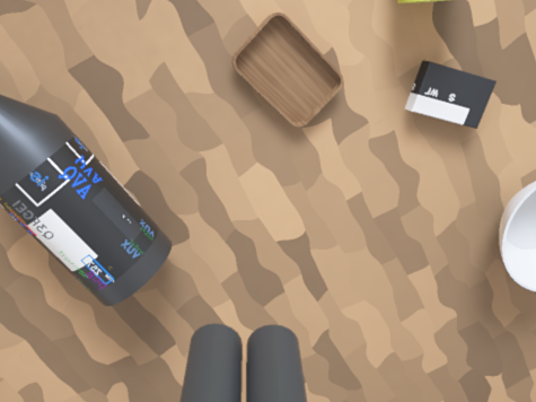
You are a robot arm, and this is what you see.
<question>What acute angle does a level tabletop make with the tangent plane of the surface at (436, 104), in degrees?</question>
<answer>Approximately 0 deg</answer>
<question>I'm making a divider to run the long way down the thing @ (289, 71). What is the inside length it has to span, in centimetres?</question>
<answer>Approximately 6.8cm</answer>
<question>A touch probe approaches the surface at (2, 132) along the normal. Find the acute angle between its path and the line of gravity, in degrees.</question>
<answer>Approximately 37 deg</answer>
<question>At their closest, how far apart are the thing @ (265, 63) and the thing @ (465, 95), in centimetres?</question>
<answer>Approximately 5.6cm</answer>
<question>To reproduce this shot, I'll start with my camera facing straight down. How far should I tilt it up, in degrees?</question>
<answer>Approximately 23 deg</answer>
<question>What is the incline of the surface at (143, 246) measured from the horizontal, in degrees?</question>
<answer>Approximately 48 deg</answer>
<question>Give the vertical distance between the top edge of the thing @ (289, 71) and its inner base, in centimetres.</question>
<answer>Approximately 0.8cm</answer>
